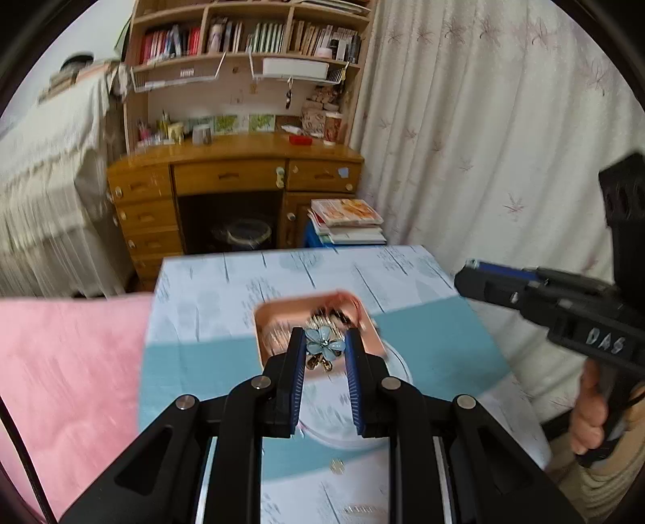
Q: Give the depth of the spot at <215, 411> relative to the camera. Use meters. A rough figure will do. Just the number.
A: 0.07
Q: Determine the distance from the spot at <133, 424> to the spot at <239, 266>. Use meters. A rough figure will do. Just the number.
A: 0.41
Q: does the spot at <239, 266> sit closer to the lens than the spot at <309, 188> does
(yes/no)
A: Yes
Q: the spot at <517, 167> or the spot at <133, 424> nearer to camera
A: spot at <133, 424>
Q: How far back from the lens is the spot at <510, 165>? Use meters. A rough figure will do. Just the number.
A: 0.41
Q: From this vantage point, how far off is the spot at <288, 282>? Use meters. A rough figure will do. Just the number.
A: 0.49
